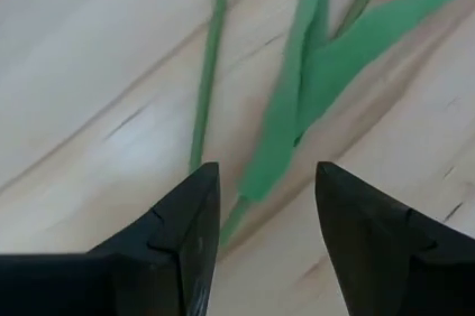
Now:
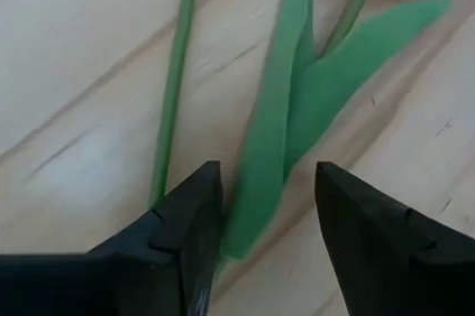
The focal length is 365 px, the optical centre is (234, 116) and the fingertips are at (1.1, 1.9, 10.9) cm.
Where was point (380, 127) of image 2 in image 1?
[391, 102]
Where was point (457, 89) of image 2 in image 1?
[464, 72]
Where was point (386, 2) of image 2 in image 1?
out of view
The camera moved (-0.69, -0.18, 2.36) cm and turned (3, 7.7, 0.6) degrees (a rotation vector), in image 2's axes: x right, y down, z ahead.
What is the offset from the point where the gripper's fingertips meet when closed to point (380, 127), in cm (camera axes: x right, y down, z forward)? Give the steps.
In image 1: (391, 102)
Lens distortion: small
With the camera's turn undone = (391, 102) rotated by (-3, -7.7, -0.6) degrees = (336, 120)
Shift in x = 336 - 380 = -44 px
Pixels from centre = 336 - 234 = 102 px
Depth = (focal length * move right - pixels from centre * move ahead) / shift = (365 * (-0.69) - 102 * 2.36) / (-44) = (-251.85 - 240.72) / (-44) = -492.57 / (-44) = 11.2 cm
Right of the camera = (x - centre x) * depth / focal length = (380 - 234) * 11.2 / 365 = 4.5 cm
Down from the camera = (y - centre y) * depth / focal length = (127 - 116) * 11.2 / 365 = 0.3 cm
From the fingertips = (right, down, depth) - fingertips = (4.5, 0.3, 11.2) - (1.1, 1.9, 10.9) = (3.4, -1.6, 0.3) cm
If I closed now, would that point be between the fingertips? maybe
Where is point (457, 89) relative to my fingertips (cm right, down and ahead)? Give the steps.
In image 1: (464, 72)
Lens distortion: small
With the camera's turn undone = (464, 72) rotated by (-3, -7.7, -0.6) degrees = (399, 92)
Shift in x = 399 - 457 = -58 px
Pixels from centre = 399 - 234 = 165 px
Depth = (focal length * move right - pixels from centre * move ahead) / shift = (365 * (-0.69) - 165 * 2.36) / (-58) = (-251.85 - 389.4) / (-58) = -641.25 / (-58) = 11.1 cm
Right of the camera = (x - centre x) * depth / focal length = (457 - 234) * 11.1 / 365 = 6.8 cm
Down from the camera = (y - centre y) * depth / focal length = (89 - 116) * 11.1 / 365 = -0.8 cm
From the fingertips = (right, down, depth) - fingertips = (6.8, -0.8, 11.1) - (1.1, 1.9, 10.9) = (5.7, -2.7, 0.2) cm
If I closed now, would that point be between the fingertips? no
